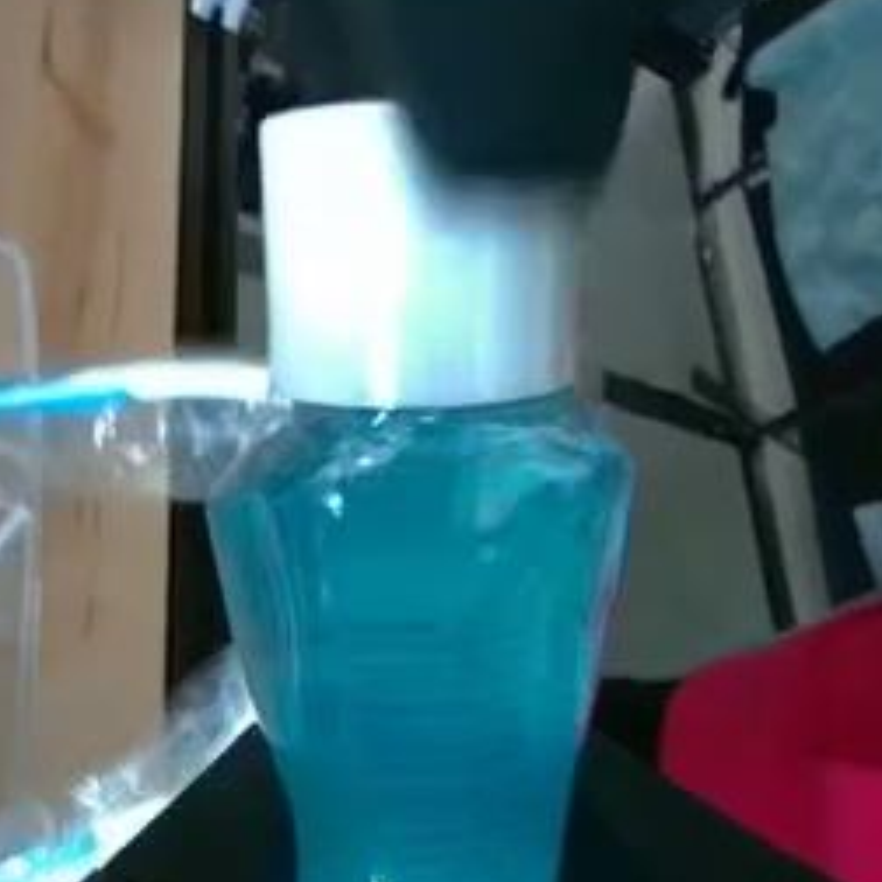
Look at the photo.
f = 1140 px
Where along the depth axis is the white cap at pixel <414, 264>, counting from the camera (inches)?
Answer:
around 3.0 in
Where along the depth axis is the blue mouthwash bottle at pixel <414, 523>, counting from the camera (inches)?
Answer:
around 3.1 in
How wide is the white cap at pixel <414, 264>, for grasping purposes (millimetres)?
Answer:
around 22 mm
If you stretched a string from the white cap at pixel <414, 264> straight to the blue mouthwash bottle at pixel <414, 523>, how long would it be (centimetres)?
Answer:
around 1.8 cm
